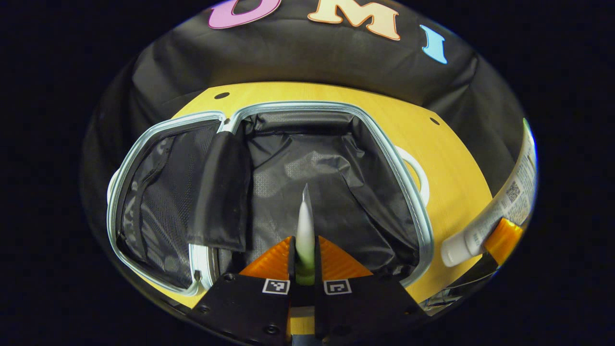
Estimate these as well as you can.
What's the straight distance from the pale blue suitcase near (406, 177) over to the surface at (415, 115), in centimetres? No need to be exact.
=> They're about 49 cm apart.
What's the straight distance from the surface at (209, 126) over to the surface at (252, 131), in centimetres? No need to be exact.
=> They're about 8 cm apart.
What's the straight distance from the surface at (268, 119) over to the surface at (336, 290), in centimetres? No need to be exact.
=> They're about 27 cm apart.
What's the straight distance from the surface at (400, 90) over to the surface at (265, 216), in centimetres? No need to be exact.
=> They're about 70 cm apart.
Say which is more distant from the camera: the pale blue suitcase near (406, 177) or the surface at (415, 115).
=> The surface at (415, 115) is farther.
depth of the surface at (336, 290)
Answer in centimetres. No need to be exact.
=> 5 cm, roughly.
